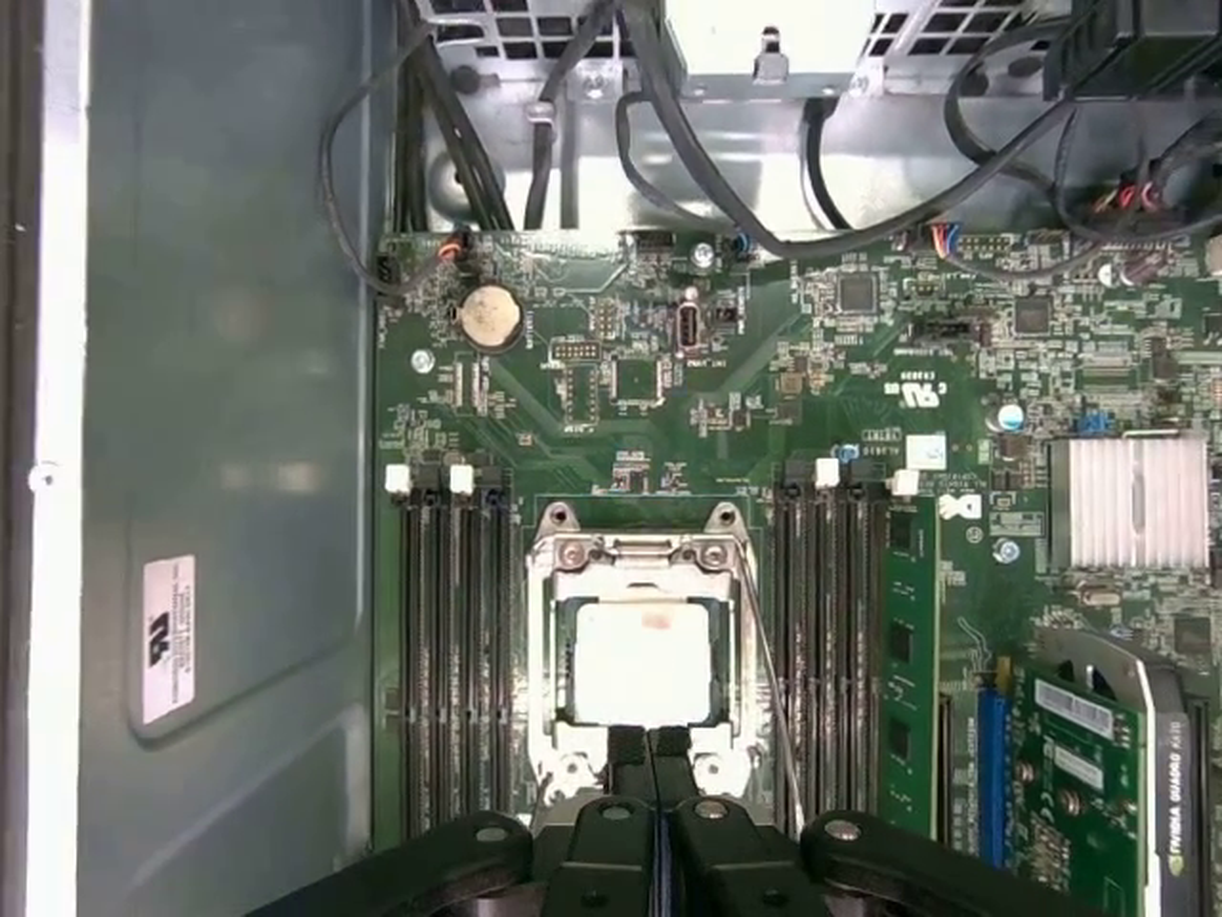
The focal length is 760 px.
**If you read the photo like a line of English text, does the motherboard at (867, 516) come before or after the middle?**
after

**If this image were projected onto a see-through screen, is the silver heatsink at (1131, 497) on the right or left for viewers on the projector's side?**
right

**Suppose a sheet of paper hides the photo's right half. Would most of the silver heatsink be hidden?**
yes

